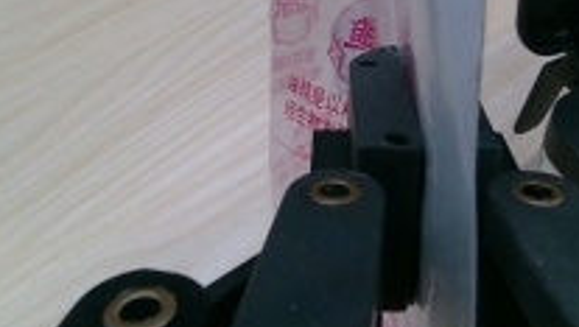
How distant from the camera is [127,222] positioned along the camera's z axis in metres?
0.285

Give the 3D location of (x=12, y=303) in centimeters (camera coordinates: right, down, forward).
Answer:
(-11.1, 5.6, 26.6)

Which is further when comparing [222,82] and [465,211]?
[222,82]

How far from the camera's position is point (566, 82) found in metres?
0.227

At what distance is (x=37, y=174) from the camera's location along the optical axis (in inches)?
12.06

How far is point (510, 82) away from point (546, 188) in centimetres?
26.8

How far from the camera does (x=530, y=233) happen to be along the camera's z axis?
0.066 m

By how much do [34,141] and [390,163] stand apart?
27.7 cm

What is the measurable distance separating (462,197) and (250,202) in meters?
0.220

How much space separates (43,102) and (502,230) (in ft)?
1.021

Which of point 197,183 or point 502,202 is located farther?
point 197,183

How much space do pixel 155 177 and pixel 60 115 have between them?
69 mm

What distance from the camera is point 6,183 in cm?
30.5

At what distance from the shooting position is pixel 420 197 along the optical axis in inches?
3.27

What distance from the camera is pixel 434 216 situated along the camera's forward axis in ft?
0.261

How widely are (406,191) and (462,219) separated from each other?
0.042ft

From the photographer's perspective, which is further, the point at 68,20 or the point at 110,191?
the point at 68,20

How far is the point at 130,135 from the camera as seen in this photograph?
1.041 feet

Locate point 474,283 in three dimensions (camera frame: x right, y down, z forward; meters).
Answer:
(0.021, 0.014, 0.068)

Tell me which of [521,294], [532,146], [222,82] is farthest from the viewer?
[222,82]

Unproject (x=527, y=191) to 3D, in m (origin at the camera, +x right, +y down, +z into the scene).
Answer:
(0.030, 0.004, 0.075)

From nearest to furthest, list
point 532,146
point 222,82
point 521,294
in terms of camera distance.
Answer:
point 521,294 < point 532,146 < point 222,82

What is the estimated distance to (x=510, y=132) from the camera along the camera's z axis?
0.985ft
